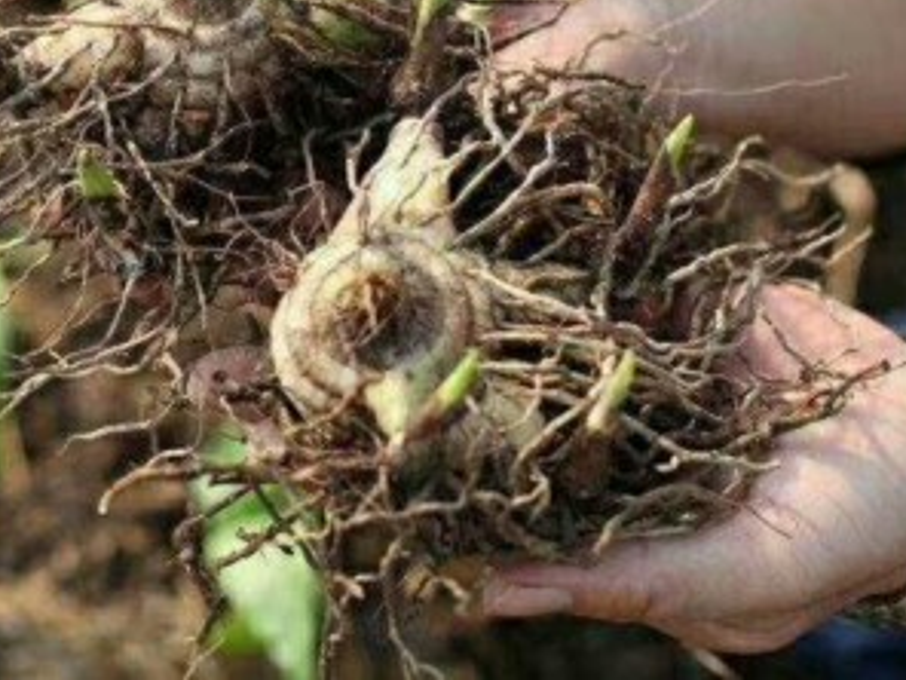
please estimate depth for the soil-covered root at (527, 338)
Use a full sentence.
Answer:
The soil-covered root at (527, 338) lies at roughly 68.8 centimetres from the camera.
